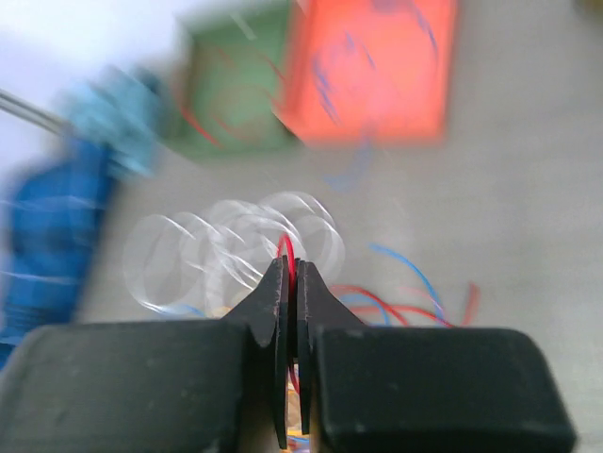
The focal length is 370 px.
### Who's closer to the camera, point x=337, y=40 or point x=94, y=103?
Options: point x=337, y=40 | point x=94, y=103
point x=337, y=40

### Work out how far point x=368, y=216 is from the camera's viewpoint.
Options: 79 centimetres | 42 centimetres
42 centimetres

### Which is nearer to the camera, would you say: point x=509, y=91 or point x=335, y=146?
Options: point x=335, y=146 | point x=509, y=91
point x=509, y=91

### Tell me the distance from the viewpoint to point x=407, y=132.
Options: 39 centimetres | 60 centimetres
39 centimetres

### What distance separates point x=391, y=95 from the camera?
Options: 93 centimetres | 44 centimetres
44 centimetres

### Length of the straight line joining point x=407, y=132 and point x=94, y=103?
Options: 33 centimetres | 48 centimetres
48 centimetres

